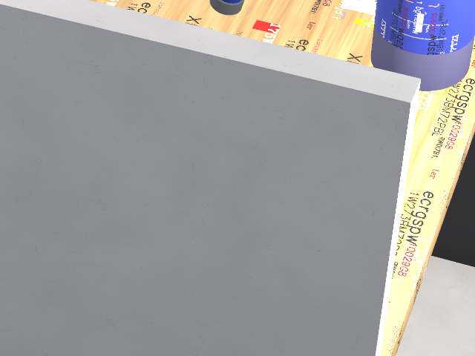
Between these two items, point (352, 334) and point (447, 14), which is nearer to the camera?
point (352, 334)

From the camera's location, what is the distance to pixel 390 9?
3.952 ft

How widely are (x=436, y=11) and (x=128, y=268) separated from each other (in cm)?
44.2

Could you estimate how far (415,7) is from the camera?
1.184m

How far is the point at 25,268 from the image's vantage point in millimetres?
891

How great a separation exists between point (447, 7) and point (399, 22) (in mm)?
45

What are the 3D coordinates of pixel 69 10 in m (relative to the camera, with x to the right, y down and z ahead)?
(-0.088, -0.088, 0.748)

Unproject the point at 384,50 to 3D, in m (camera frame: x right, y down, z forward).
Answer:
(0.127, -0.111, 1.236)

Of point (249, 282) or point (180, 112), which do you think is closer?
point (180, 112)

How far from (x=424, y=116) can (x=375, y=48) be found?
8.0 centimetres

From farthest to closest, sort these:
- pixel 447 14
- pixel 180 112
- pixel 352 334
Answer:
pixel 447 14 → pixel 352 334 → pixel 180 112

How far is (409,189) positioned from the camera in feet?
3.778

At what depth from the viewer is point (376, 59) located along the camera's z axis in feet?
4.114

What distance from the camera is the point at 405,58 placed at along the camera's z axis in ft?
4.014

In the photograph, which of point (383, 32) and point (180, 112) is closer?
point (180, 112)

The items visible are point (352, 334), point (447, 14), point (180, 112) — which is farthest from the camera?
point (447, 14)

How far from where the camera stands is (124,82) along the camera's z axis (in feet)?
2.485

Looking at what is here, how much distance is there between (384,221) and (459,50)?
494 millimetres

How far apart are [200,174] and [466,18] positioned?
1.596 ft

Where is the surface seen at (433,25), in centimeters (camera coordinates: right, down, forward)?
(16.3, -12.7, 119.3)

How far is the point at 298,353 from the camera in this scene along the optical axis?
0.855 meters

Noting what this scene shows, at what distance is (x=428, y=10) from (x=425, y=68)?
0.061m

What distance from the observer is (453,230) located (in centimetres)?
223.1
